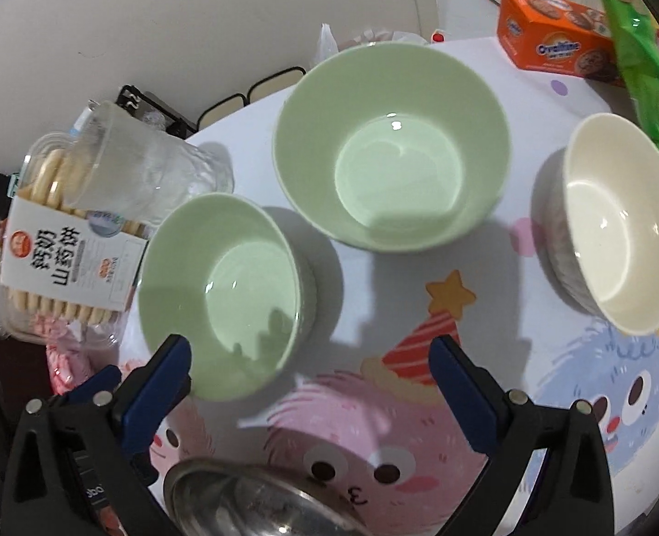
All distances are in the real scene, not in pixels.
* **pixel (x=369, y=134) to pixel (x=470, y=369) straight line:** 6 inches
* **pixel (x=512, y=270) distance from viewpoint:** 6 inches
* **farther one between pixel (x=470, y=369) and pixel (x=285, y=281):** Pixel (x=285, y=281)
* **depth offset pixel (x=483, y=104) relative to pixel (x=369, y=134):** -3 inches
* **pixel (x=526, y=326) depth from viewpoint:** 6 inches
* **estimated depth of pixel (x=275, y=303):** 8 inches
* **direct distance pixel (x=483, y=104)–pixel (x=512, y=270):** 4 inches
